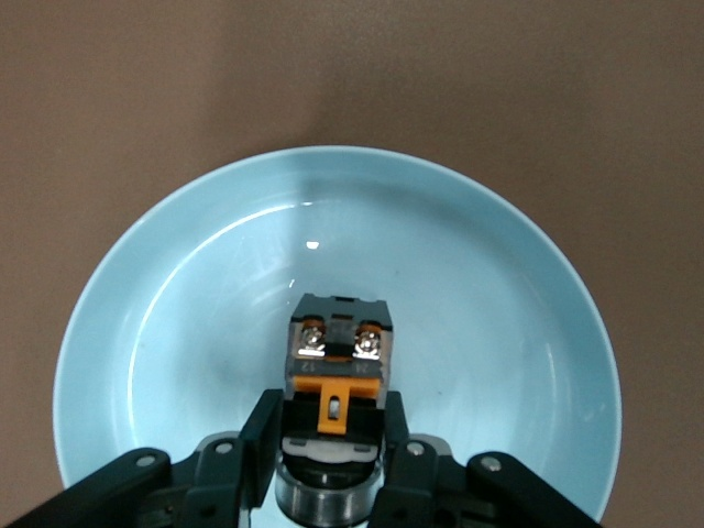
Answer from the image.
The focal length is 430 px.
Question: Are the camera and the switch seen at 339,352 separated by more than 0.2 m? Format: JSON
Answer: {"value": false}

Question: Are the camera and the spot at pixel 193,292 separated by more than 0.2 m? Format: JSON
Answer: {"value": false}

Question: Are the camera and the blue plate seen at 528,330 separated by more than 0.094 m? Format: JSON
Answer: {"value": true}

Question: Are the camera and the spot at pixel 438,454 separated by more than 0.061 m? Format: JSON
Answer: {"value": true}

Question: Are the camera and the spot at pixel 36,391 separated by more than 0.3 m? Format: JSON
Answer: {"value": false}

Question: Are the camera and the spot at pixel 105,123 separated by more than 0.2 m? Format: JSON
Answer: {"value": false}

